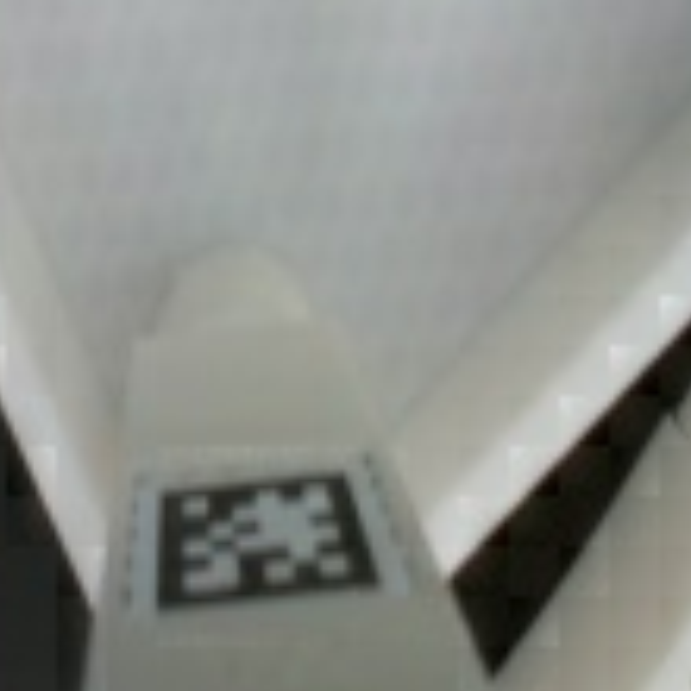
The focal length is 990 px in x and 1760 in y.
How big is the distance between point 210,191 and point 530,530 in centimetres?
7.1

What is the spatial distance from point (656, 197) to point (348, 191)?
5.1 cm

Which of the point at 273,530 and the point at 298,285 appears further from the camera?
the point at 298,285

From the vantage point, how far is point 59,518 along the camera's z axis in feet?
0.50

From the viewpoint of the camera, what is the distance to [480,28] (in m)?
0.17

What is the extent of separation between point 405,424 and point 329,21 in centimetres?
4.3

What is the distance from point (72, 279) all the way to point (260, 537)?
0.10 m

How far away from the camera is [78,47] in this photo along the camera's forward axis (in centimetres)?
16.7

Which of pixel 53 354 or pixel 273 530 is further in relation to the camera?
pixel 53 354

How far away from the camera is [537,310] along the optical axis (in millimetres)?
178

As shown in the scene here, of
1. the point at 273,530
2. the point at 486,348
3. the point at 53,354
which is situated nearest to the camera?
the point at 273,530

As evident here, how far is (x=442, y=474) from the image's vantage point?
0.17 metres

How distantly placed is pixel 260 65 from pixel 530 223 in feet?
0.17

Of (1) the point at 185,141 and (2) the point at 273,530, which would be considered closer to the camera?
(2) the point at 273,530

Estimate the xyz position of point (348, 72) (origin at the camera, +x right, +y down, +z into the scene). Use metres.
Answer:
(0.001, -0.027, 0.174)

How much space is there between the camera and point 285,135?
0.17 metres

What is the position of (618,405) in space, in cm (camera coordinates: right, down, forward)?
(5.0, 0.6, 19.2)

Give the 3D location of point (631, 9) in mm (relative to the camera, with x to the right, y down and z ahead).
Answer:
(49, -33, 178)

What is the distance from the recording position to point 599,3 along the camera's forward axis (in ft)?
0.58

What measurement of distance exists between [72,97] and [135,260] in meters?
0.02

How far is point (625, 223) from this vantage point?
0.17m

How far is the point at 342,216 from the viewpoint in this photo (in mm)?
178

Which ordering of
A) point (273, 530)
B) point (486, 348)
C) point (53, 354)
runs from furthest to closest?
1. point (486, 348)
2. point (53, 354)
3. point (273, 530)
